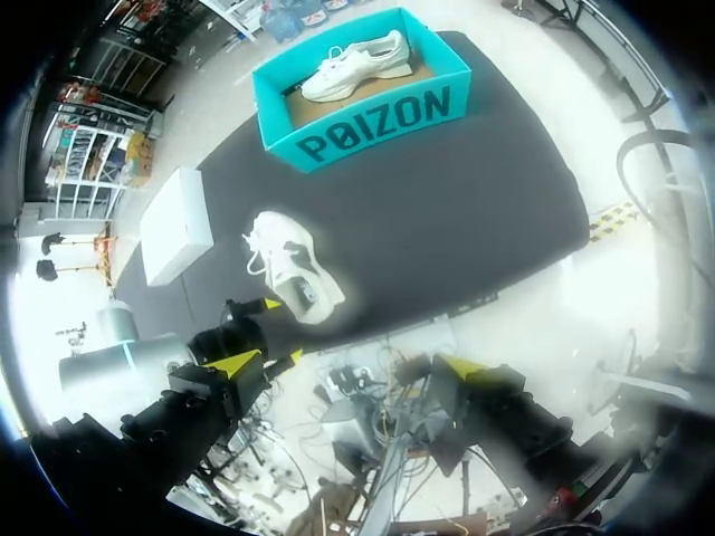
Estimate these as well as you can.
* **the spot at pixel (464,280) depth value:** 43.4 centimeters
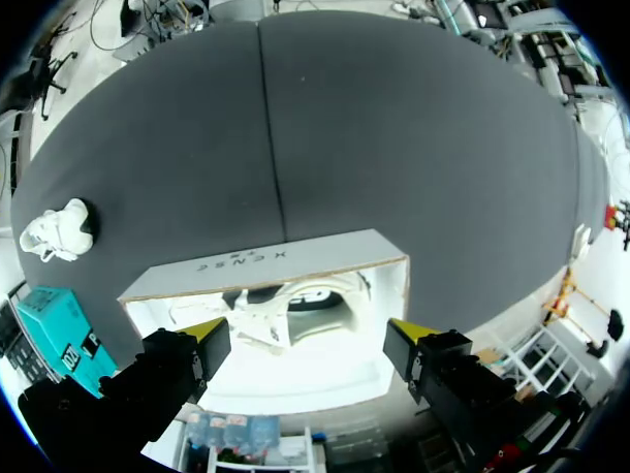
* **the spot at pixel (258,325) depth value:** 22.4 centimeters
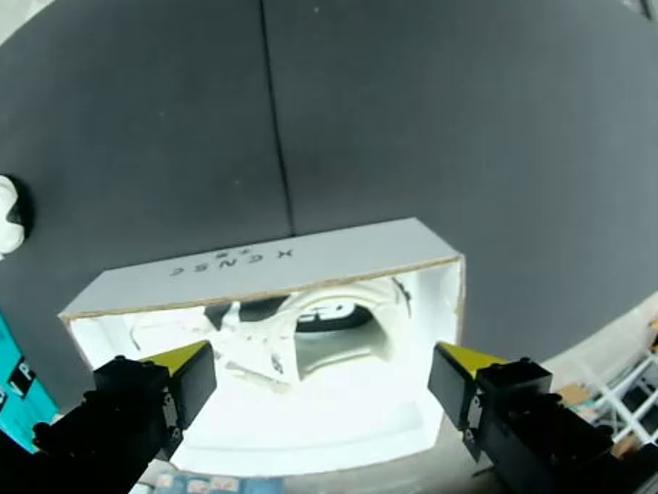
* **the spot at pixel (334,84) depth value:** 25.4 centimeters
